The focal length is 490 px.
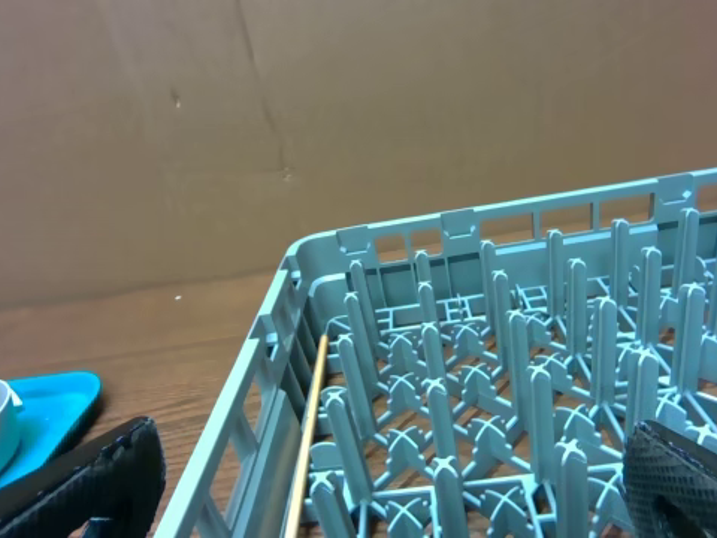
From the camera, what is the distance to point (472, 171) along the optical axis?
587 mm

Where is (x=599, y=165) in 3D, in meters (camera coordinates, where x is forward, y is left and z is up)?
(0.574, -0.297, 0.128)

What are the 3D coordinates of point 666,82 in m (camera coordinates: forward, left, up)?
(0.525, -0.353, 0.213)

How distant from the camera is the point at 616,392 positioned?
1.036 ft

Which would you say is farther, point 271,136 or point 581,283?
point 271,136

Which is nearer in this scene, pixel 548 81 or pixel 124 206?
pixel 548 81

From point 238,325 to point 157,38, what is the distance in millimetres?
327

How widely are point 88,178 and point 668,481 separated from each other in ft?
2.260

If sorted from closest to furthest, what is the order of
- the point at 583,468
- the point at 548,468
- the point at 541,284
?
the point at 583,468
the point at 548,468
the point at 541,284

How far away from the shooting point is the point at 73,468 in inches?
2.92

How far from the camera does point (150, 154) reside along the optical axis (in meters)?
0.605

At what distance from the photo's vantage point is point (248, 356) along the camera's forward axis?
0.944 ft

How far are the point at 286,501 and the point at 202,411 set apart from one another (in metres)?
0.161

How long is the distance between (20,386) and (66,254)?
0.794 ft

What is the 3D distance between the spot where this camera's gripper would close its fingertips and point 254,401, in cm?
23.4

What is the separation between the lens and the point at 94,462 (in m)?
0.078

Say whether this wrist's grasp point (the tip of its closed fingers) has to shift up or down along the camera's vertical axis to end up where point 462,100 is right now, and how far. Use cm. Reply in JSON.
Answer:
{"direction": "up", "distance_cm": 22.9}

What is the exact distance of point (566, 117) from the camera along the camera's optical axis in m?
0.551

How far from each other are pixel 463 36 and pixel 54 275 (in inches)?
24.58

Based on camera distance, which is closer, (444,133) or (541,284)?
(541,284)

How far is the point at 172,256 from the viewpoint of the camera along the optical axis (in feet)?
2.194

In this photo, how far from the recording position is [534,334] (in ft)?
1.291

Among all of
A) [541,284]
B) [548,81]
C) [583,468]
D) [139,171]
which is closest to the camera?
[583,468]

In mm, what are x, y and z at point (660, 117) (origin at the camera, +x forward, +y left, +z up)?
(544, -357, 179)

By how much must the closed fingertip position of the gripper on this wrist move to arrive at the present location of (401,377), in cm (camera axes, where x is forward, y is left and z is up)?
(25.1, -2.5, -4.3)

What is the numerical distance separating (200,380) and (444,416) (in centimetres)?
29.1

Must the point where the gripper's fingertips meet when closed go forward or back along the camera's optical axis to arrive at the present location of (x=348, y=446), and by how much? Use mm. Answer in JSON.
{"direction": "forward", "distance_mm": 163}
